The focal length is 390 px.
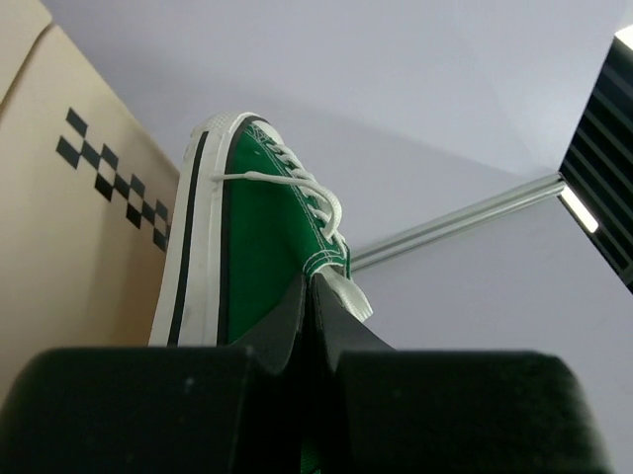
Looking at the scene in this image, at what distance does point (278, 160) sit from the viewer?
0.20 m

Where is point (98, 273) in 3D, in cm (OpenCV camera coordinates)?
(-9.3, 1.4, 16.4)

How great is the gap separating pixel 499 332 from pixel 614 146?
7.220ft

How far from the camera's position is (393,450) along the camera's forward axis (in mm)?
30

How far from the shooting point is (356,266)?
2.488ft

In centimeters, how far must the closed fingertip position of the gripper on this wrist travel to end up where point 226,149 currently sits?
8.3

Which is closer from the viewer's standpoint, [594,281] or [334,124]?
[334,124]

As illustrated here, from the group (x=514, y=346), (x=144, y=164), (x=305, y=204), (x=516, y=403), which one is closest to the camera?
(x=516, y=403)

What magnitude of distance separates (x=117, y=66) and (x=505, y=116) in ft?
1.61

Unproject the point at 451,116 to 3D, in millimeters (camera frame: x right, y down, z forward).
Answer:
(179, -164, 516)

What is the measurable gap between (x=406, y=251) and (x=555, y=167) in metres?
0.31

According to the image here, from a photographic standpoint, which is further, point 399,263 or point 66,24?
point 399,263

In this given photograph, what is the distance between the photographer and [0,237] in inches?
4.92

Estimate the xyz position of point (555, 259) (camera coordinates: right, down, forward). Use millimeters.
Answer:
(425, 36, 689)

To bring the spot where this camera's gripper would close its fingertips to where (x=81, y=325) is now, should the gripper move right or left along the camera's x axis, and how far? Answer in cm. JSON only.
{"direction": "left", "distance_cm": 8.5}

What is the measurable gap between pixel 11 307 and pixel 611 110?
2.70m

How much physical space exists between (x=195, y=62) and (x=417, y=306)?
54.4 centimetres

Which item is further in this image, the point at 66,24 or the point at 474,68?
the point at 474,68

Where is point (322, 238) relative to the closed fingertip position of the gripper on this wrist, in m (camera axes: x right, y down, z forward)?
(0.006, -0.019, 0.014)

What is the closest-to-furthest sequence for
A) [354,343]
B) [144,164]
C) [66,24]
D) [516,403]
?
[516,403] → [354,343] → [144,164] → [66,24]

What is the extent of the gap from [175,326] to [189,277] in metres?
0.02

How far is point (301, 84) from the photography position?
0.41m

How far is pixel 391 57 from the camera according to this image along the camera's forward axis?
0.41 metres

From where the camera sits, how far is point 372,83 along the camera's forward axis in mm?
435

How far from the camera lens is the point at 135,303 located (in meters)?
0.18

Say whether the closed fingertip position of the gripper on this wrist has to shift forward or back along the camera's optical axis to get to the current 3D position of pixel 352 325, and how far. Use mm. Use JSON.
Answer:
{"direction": "back", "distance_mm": 53}

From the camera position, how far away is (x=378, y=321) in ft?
2.34
